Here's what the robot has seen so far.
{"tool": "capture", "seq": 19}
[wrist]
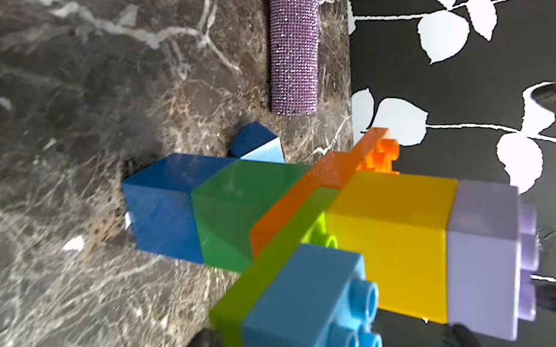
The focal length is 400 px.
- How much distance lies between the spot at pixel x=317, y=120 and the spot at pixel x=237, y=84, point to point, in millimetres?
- 189 millimeters
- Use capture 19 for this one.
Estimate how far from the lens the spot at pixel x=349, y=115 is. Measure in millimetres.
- 593 millimeters
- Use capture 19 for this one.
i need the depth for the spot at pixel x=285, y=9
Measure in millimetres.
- 297 millimeters
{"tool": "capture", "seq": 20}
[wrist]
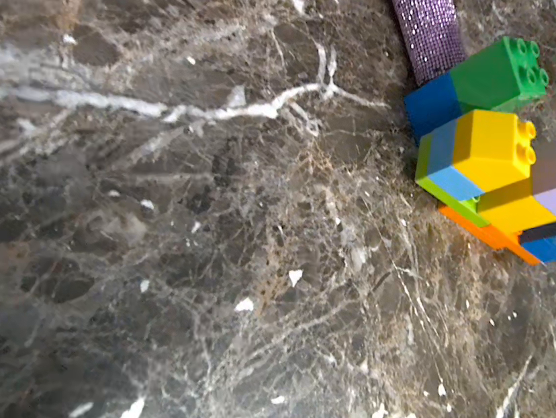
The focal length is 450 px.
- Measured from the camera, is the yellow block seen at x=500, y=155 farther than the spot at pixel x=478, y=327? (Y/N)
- N
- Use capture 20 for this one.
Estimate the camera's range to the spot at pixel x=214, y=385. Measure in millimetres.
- 186 millimeters
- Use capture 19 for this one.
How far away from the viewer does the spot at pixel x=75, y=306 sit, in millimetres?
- 169 millimeters
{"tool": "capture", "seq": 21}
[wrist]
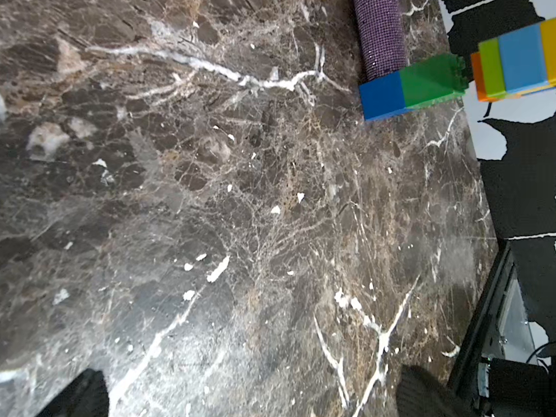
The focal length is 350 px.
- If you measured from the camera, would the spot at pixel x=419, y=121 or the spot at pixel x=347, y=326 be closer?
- the spot at pixel x=347, y=326
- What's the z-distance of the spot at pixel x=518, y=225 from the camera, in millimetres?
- 679 millimeters
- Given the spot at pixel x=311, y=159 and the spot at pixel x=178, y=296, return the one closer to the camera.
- the spot at pixel x=178, y=296
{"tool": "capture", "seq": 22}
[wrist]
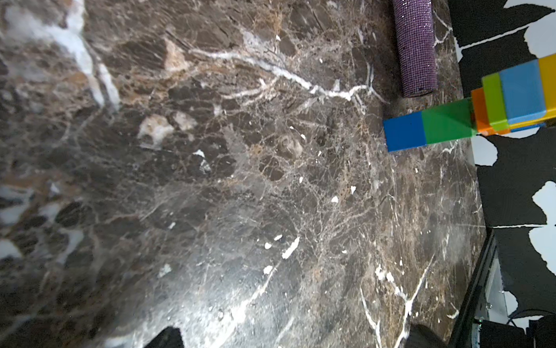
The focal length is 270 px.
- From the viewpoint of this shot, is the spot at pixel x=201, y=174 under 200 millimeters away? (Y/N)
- Y
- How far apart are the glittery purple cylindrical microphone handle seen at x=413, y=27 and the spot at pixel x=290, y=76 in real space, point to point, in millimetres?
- 202 millimeters
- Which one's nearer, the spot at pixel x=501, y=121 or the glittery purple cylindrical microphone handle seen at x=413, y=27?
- the spot at pixel x=501, y=121
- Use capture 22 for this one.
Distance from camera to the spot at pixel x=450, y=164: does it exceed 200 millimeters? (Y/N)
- Y
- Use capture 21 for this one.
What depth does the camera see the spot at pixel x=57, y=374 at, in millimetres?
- 131 millimeters
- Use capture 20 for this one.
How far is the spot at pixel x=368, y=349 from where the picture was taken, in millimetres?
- 227 millimeters
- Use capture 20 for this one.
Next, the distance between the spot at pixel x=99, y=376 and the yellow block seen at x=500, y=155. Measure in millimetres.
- 200 millimeters
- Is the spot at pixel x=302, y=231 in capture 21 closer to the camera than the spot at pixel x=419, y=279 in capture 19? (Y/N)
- N
